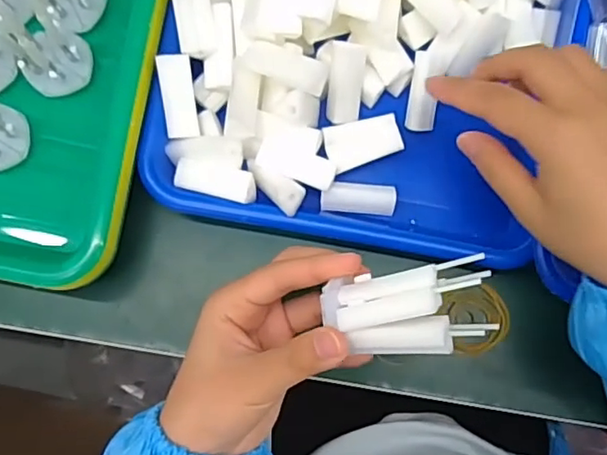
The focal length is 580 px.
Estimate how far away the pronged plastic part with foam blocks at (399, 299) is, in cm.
26.0
